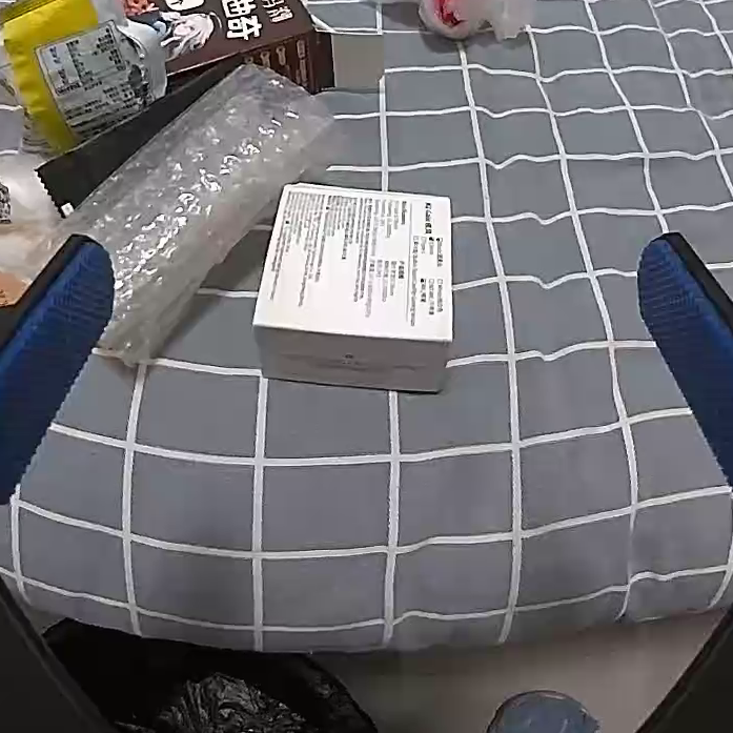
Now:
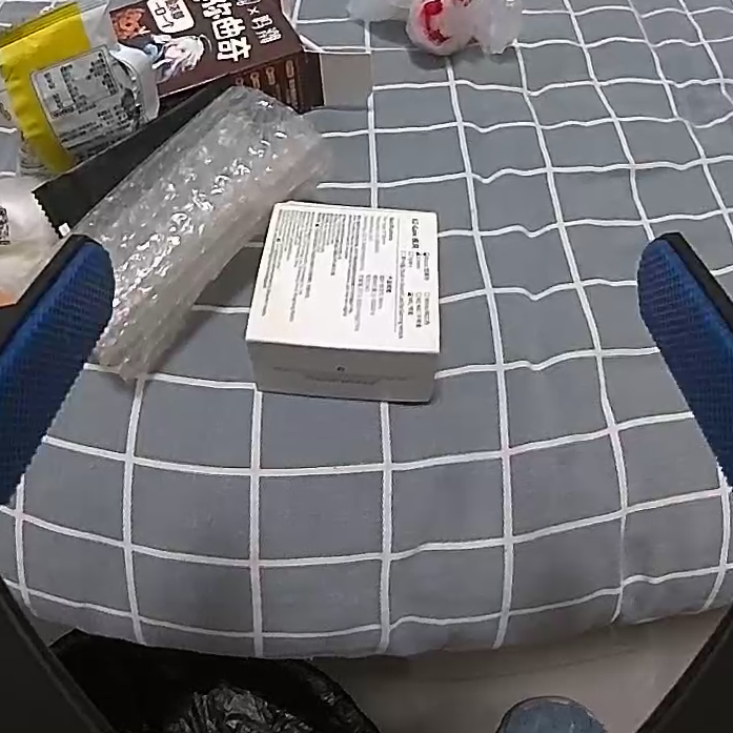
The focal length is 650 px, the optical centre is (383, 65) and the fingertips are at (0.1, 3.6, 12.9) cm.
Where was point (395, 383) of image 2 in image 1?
[405, 372]
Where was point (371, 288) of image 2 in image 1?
[383, 273]
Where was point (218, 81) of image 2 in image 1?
[227, 60]
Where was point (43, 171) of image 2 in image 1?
[47, 149]
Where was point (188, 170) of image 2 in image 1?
[196, 150]
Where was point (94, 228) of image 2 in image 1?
[97, 209]
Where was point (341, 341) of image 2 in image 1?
[351, 327]
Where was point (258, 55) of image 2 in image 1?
[268, 34]
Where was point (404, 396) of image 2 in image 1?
[413, 386]
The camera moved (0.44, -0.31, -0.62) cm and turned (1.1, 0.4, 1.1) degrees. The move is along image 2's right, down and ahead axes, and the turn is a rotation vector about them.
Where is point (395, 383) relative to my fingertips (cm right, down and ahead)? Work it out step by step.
Same point in image 1: (405, 372)
Lens distortion: too large to triangulate
Depth by eye ≈ 22.4 cm
Right of the camera ≈ 0.5 cm
Down from the camera ≈ 12.0 cm
From the fingertips = (right, down, depth) - fingertips = (0.5, 12.0, 22.4) - (0.1, 3.6, 12.9) = (0.4, 8.4, 9.5) cm
Would the fingertips close on that exact spot? no
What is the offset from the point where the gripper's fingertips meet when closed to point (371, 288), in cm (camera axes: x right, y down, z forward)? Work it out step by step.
Same point in image 1: (383, 273)
Lens distortion: small
With the camera's turn undone = (383, 273) rotated by (-1.1, -0.4, -1.1) degrees = (383, 287)
Shift in x = 383 - 371 = 12 px
Pixels from centre = 383 - 383 = 0 px
Depth = (focal length × move right - pixels from centre × move ahead) / shift = (650 × 0.44 - 0 × (-0.62)) / 12 = (286 - 0) / 12 = 286 / 12 = 23.8 cm
Right of the camera ≈ -0.4 cm
Down from the camera ≈ 8.5 cm
From the fingertips = (right, down, depth) - fingertips = (-0.4, 8.5, 23.8) - (0.1, 3.6, 12.9) = (-0.5, 4.9, 10.9) cm
Would the fingertips close on that exact spot? no
